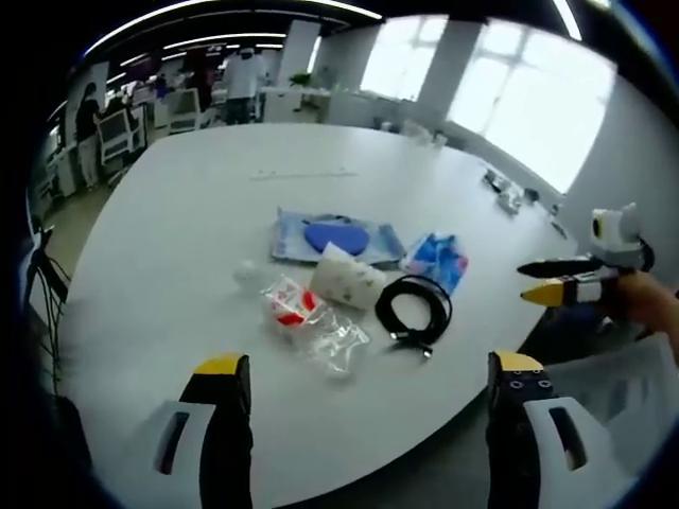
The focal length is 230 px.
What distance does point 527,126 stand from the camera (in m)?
1.559

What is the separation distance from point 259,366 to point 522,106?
2870 millimetres

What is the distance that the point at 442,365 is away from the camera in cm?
26.5

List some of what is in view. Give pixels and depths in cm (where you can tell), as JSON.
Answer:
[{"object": "blue packet", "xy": [437, 260], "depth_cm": 36.0}, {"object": "thin pale strip", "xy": [301, 175], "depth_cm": 52.2}, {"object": "coiled black cable", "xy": [415, 310]}, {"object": "red label", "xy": [290, 318], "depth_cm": 20.7}, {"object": "blue disc", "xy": [334, 235], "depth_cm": 37.3}]

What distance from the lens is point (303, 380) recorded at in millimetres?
213

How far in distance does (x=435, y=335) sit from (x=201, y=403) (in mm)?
283

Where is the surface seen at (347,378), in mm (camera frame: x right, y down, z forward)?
(-17, 130, 228)

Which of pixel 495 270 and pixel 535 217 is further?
pixel 535 217

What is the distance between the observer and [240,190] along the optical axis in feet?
1.371

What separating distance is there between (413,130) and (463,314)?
2.006 meters

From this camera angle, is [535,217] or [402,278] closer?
[402,278]

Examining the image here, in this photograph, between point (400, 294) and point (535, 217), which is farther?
point (535, 217)

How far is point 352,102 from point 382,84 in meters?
2.071

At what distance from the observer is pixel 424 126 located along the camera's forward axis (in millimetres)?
2243

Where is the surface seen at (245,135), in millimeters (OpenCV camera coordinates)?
(-449, -486, 679)

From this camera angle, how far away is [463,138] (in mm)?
2265

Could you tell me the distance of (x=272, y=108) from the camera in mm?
2306

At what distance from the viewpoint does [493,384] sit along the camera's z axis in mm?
79
